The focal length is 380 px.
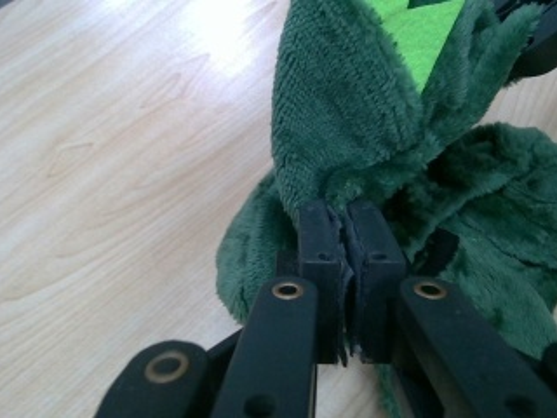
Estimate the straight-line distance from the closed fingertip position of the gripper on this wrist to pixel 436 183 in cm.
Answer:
8.3

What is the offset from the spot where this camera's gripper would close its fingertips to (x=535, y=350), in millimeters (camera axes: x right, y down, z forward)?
(71, 40, 8)

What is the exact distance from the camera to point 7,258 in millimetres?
207

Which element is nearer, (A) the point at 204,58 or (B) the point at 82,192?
(B) the point at 82,192

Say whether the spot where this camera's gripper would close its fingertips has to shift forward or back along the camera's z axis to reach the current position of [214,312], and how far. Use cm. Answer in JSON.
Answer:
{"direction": "forward", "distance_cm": 6.7}

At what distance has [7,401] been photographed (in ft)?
0.565

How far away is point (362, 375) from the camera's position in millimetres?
159

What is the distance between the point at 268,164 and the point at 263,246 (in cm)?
11.6

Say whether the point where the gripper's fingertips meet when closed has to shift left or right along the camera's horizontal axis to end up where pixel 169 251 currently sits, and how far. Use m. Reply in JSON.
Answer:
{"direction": "left", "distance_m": 0.071}

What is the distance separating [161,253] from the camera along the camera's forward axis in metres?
0.198

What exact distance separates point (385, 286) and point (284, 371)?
32 mm

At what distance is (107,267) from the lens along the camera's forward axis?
0.198 metres

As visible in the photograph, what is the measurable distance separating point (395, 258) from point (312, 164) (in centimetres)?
3.5

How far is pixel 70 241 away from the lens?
0.208m

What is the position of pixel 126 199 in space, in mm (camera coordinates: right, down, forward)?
(-86, -5, 217)

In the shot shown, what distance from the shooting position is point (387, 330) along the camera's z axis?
7.8 cm

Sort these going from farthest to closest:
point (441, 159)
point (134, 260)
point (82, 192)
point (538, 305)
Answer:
point (82, 192)
point (134, 260)
point (441, 159)
point (538, 305)

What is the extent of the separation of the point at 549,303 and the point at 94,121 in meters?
0.268

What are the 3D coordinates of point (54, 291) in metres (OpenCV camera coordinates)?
(-0.113, 0.042, 0.195)

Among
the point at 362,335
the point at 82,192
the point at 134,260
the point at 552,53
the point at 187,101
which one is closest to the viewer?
the point at 362,335

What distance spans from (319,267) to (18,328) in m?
0.180

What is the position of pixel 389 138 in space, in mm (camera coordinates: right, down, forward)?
(28, -18, 95)

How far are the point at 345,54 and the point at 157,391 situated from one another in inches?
3.05

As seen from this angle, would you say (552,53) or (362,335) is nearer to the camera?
(362,335)

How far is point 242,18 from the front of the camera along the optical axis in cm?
28.3

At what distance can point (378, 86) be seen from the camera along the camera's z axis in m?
0.089

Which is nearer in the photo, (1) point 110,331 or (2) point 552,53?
(2) point 552,53
